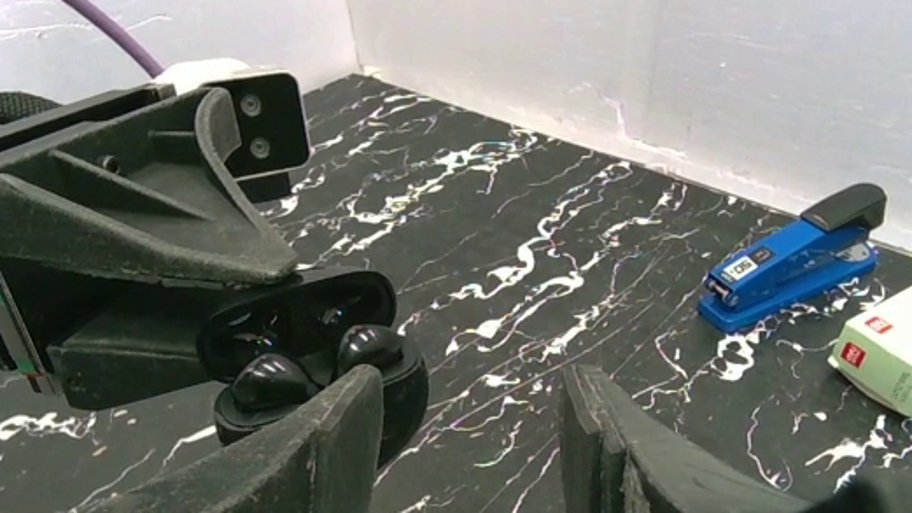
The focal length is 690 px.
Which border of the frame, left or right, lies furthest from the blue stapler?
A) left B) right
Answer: A
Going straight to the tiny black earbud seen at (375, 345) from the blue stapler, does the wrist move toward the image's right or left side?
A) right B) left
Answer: B
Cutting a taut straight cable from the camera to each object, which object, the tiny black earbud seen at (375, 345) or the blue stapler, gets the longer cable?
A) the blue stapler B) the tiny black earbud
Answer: A
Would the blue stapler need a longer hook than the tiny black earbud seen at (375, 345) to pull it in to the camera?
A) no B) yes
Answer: B
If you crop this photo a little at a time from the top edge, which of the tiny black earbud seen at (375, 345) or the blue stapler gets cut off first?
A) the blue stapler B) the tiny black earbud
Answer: A
